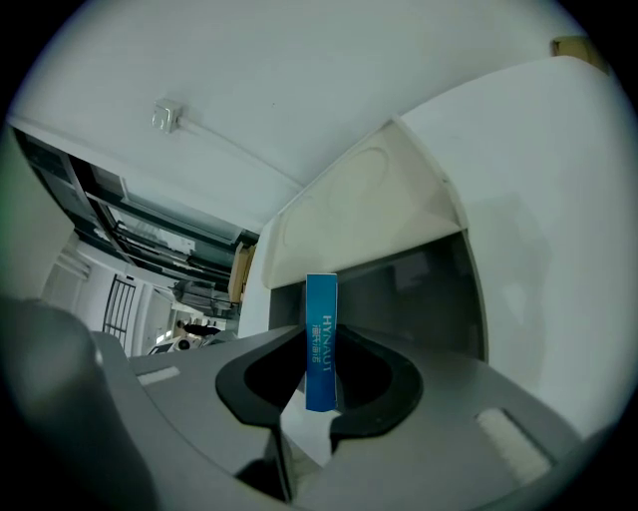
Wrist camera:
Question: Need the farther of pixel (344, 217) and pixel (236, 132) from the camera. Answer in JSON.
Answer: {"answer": "pixel (236, 132)"}

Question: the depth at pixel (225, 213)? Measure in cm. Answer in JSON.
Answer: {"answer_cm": 61.9}

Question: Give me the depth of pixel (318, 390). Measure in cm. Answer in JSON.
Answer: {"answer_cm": 8.8}

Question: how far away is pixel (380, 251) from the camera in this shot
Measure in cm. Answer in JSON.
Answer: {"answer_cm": 10.1}

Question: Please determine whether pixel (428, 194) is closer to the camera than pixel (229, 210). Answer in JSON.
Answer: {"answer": true}

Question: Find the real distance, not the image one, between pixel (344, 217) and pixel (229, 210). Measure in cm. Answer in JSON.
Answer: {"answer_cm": 65.4}

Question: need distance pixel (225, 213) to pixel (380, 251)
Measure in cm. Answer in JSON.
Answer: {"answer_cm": 73.1}

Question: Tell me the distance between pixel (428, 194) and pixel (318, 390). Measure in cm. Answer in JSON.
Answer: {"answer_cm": 15.5}

